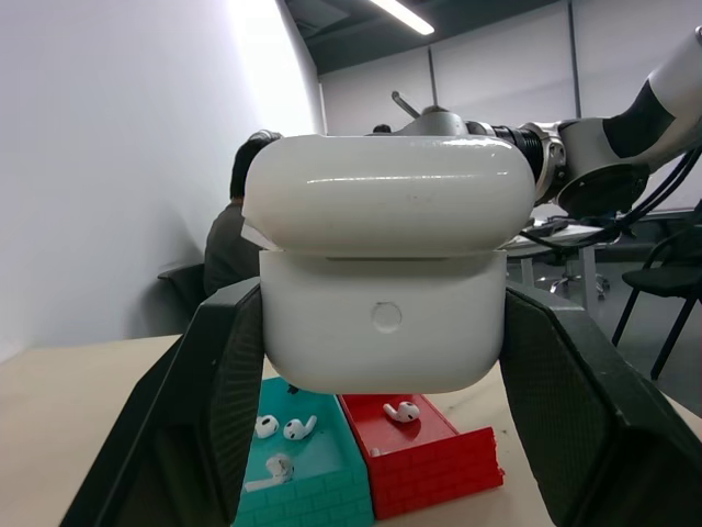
Q: So is the point at 497,470 further from the camera than 12cm, would you say? (yes/no)
A: yes
Q: How far apart are the case near 383,295 and the point at 616,477 in real space, point to point?
A: 4.6cm
Q: i need the depth for the case near 383,295
A: 8.4cm
Q: Which is the far one, the point at 679,137 or the point at 616,477?
A: the point at 679,137
